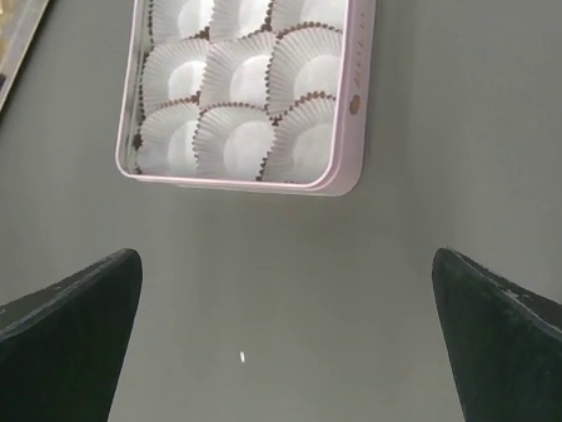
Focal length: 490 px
[request] Is pixel (412, 177) nearer to the camera than pixel (130, 388), or the other way round?
[reply] pixel (412, 177)
[request] From the camera, how far is pixel (158, 249)? A rough figure will do.
[reply] 43 centimetres
[request] From the camera's point of view, is pixel (234, 177) more than 80 centimetres away?
[reply] no
[request] please estimate depth for pixel (198, 383)
A rough figure will do.
[reply] 40 centimetres
[request] how far pixel (319, 228) from pixel (253, 120)
A rough figure will do.
[reply] 9 centimetres
[request] What's the depth to pixel (319, 228)? A rough figure will do.
[reply] 36 centimetres
[request] Give me the depth of pixel (253, 120). A rough figure will do.
[reply] 37 centimetres
